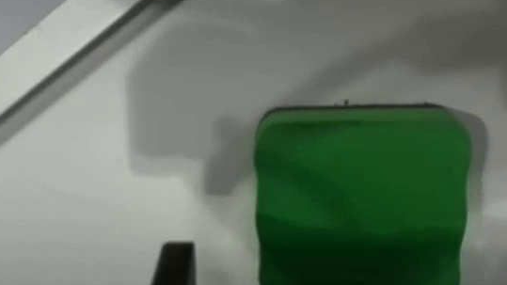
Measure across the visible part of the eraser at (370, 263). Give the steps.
Physical span ~ 5.3 cm
Opposite edges: (257, 262), (461, 265)
Apparent span = sqrt((461 - 257)**2 + (265 - 262)**2) = 204 px
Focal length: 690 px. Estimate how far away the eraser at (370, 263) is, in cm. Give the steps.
Depth = focal length * physical span / apparent span = 690 * 5.3 / 204 = 17.9 cm
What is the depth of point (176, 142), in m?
0.198
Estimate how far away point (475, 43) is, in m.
0.184
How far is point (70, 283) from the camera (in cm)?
21.4
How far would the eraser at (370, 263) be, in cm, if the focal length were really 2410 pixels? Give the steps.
Depth = focal length * physical span / apparent span = 2410 * 5.3 / 204 = 62.6 cm
